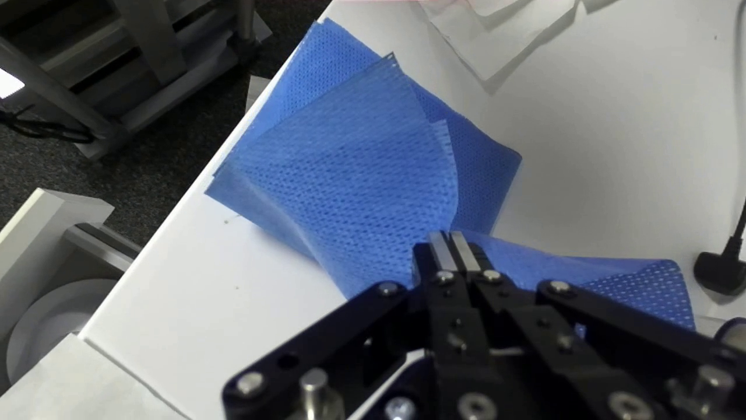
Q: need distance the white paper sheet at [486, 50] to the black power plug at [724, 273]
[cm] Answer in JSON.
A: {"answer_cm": 37.9}
